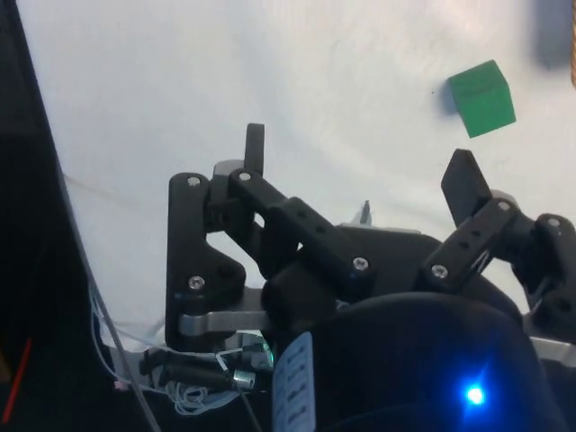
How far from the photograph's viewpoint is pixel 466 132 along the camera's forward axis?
64.1 cm

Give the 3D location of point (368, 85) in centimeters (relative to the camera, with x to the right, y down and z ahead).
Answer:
(8.5, -15.2, 59.2)

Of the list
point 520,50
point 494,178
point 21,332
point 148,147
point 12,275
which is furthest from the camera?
point 12,275

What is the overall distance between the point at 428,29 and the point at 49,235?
1031 millimetres

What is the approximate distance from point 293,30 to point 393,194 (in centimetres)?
25.8

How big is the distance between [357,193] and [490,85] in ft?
0.69

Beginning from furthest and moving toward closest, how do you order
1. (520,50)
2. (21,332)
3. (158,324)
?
1. (21,332)
2. (158,324)
3. (520,50)

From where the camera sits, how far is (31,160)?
1.46 m

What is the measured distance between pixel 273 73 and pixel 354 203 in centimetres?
21.6

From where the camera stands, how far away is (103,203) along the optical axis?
2.302 feet

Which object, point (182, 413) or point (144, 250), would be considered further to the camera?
point (182, 413)

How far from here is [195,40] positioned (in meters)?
0.55

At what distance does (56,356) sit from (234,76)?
0.76 m

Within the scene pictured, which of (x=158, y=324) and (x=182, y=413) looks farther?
(x=182, y=413)

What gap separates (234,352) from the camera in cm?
89.9

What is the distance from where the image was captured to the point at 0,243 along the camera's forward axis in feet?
4.20

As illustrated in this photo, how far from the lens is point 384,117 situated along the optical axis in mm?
622

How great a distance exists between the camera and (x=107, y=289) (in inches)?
32.34

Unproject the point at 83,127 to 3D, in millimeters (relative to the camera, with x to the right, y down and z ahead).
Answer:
(-232, -110, 618)

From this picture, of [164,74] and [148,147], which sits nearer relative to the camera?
[164,74]

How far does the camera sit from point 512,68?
1.921 feet

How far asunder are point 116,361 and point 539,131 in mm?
758

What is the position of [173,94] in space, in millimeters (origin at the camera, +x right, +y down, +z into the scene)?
(-126, -141, 593)
